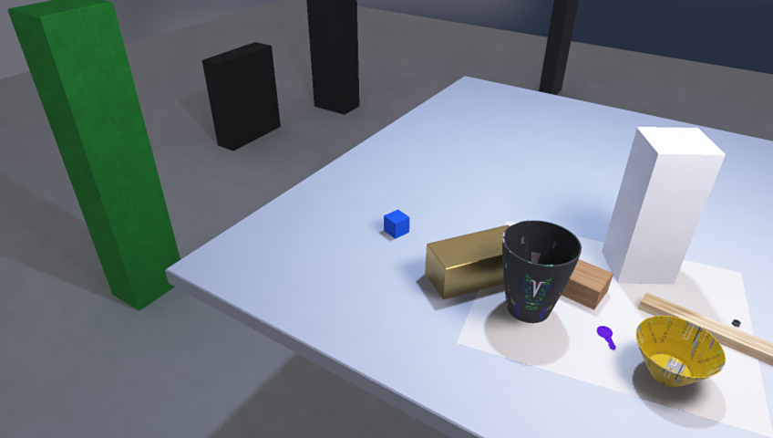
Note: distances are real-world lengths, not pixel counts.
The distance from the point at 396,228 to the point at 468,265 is 16.9 centimeters.
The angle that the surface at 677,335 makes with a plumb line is 29°.
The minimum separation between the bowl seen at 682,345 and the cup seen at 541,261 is 9.5 centimeters.
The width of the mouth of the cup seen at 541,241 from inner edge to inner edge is 9.4 centimeters.
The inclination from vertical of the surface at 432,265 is 0°.
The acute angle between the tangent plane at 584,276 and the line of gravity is 90°.
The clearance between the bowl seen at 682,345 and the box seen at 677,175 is 11.9 centimeters.
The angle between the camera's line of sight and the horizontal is 34°.
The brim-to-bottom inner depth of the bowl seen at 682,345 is 4.2 centimeters.
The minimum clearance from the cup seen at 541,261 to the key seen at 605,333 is 6.0 centimeters.
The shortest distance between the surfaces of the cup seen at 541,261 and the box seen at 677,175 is 10.3 centimeters.
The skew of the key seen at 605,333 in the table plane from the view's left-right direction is 84°.
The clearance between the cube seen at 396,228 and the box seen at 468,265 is 9.8 centimeters.
